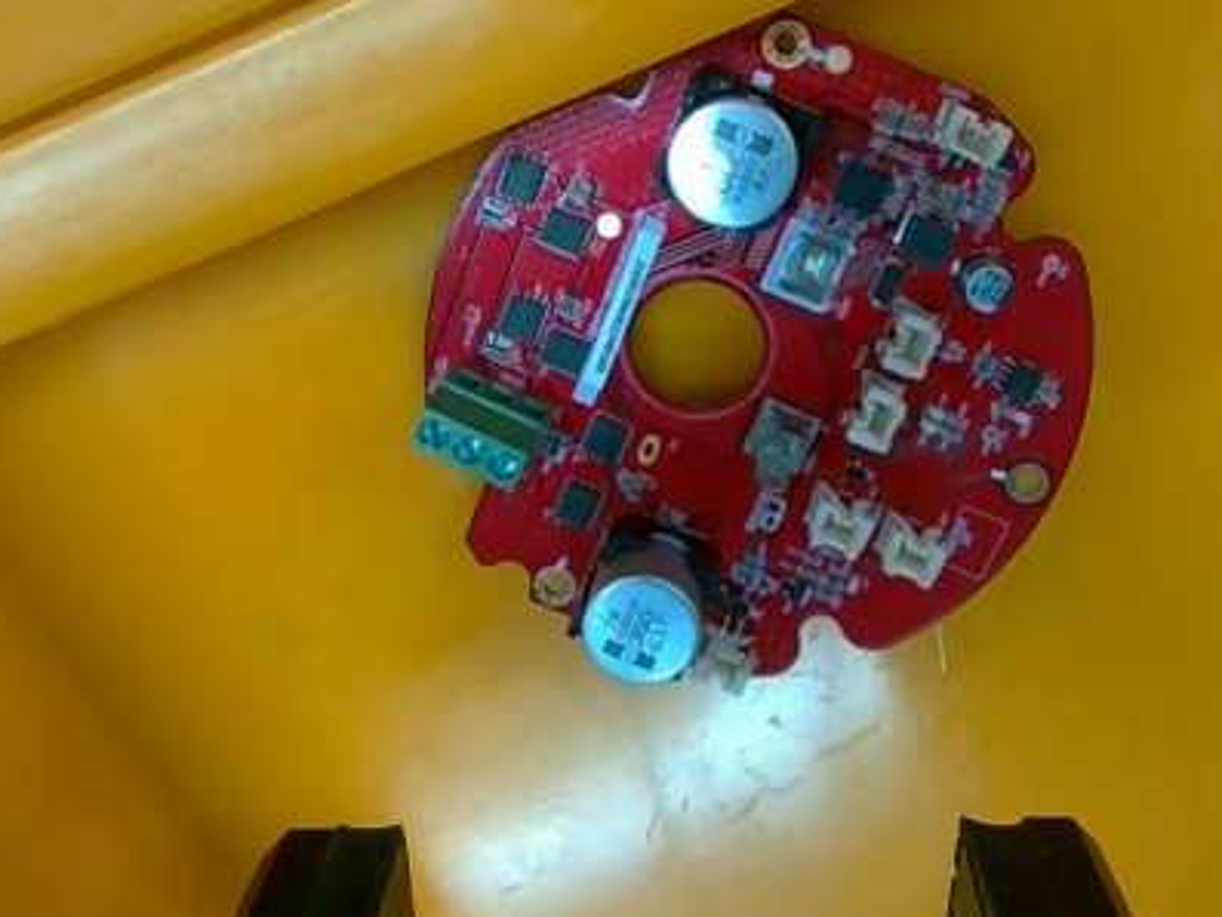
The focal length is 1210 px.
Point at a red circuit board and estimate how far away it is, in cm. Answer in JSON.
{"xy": [989, 404], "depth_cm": 16.5}
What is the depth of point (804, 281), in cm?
15.9
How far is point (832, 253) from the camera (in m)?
0.158
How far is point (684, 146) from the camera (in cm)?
14.2
